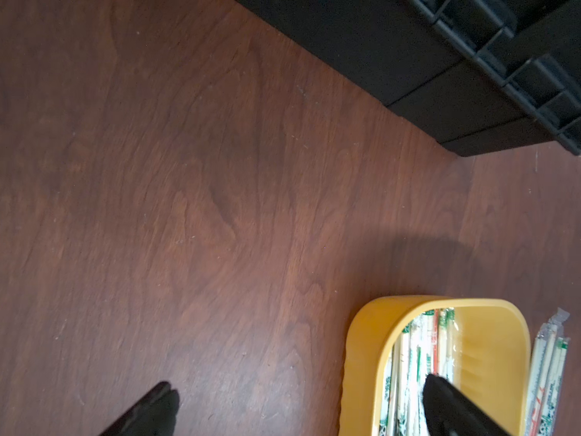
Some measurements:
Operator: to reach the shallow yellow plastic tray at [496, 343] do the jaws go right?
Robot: Yes
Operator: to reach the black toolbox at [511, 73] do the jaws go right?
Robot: Yes
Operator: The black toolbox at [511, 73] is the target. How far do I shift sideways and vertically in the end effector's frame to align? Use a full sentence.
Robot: It's 0.117 meters right and 0.098 meters up in the gripper's frame.
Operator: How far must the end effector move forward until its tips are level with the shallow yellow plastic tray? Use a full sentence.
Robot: The forward distance from the fingertips along the approach axis to the shallow yellow plastic tray is 0.116 meters.
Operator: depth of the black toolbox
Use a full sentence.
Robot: The black toolbox lies at roughly 0.147 meters from the camera.
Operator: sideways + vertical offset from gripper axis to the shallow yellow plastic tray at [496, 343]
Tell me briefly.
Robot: Move 0.184 meters right and 0.109 meters down.
